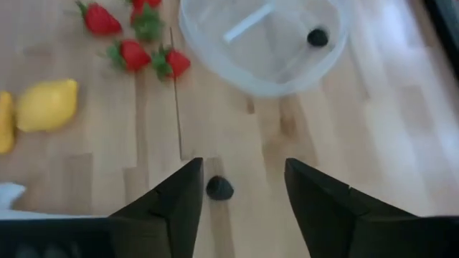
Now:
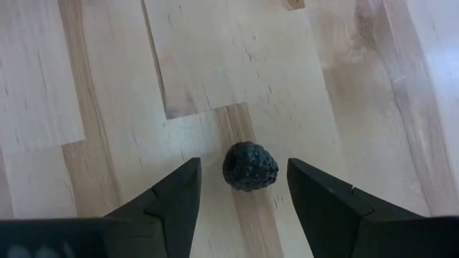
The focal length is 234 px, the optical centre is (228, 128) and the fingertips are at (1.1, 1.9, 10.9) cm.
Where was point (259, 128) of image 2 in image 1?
[227, 170]
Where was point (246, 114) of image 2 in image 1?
[221, 162]
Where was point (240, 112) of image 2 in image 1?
[218, 161]
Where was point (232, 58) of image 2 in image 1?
[217, 135]
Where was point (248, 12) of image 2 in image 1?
[227, 113]
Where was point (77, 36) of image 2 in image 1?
[141, 114]
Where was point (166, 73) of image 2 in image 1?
[184, 138]
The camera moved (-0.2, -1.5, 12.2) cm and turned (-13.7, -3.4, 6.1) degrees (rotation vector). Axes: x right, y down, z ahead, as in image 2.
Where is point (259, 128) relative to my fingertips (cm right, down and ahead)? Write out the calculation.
Same point in image 1: (227, 170)
Lens distortion: small
Corrected for the turn = (227, 170) rotated by (13.7, 3.4, -6.1) degrees = (242, 113)
Shift in x = 242 − 259 = -17 px
Pixels from centre = 242 − 228 = 14 px
Depth = (focal length × move right − pixels from centre × move ahead) / shift = (234 × (-0.2) − 14 × 12.2) / (-17) = (-46.8 − 170.8) / (-17) = -217.6 / (-17) = 12.8 cm
Right of the camera = (x − centre x) × depth / focal length = (259 − 228) × 12.8 / 234 = 1.7 cm
Down from the camera = (y − centre y) × depth / focal length = (128 − 128) × 12.8 / 234 = 0.0 cm
Offset = (right, down, depth) − fingertips = (1.7, 0.0, 12.8) − (1.1, 1.9, 10.9) = (0.6, -1.9, 1.9) cm
Would closing now pinch that exact spot? no
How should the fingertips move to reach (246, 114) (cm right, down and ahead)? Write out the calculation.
Same point in image 1: (221, 162)
Lens distortion: small, but the shift is too small to rely on once the turn is undone
Estimated depth ≈ 12.5 cm
Right of the camera = (x − centre x) × depth / focal length = (246 − 228) × 12.5 / 234 = 1.0 cm
Down from the camera = (y − centre y) × depth / focal length = (114 − 128) × 12.5 / 234 = -0.7 cm
Offset = (right, down, depth) − fingertips = (1.0, -0.7, 12.5) − (1.1, 1.9, 10.9) = (-0.1, -2.6, 1.6) cm
Would closing now pinch that exact spot? no
